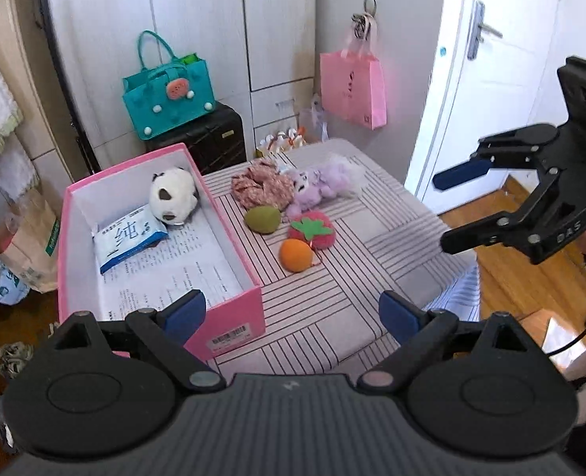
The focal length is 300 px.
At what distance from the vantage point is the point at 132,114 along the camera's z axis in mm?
765

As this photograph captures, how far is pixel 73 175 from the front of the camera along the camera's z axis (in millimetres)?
1016

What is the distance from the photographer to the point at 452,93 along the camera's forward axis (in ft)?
2.65

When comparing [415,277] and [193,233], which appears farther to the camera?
[193,233]

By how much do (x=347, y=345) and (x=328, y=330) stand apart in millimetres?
29

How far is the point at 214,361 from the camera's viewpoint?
31.0 centimetres

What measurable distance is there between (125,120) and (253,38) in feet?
1.96

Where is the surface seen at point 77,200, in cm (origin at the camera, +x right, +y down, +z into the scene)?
(-33.4, -5.4, 36.5)

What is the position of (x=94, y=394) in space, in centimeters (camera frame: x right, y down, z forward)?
(-4.2, 3.4, 4.6)

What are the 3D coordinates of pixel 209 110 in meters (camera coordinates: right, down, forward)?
(-0.291, -0.442, 0.926)

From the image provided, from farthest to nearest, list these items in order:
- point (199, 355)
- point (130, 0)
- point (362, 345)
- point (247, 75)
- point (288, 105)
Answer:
point (288, 105) > point (247, 75) > point (130, 0) > point (362, 345) > point (199, 355)

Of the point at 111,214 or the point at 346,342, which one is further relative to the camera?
the point at 111,214

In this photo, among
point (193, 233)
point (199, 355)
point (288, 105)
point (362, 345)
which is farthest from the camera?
point (288, 105)

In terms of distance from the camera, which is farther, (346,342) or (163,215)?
(163,215)

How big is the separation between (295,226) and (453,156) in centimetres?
98.1

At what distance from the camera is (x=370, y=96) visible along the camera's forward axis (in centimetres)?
91.4

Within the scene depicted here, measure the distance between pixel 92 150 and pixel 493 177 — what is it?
1.96m

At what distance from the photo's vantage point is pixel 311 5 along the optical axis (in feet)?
3.23

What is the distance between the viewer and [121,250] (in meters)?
0.38

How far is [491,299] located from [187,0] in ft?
5.54

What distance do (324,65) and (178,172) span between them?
925 mm

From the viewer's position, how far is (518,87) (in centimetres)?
91.4

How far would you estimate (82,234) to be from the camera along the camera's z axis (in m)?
0.36
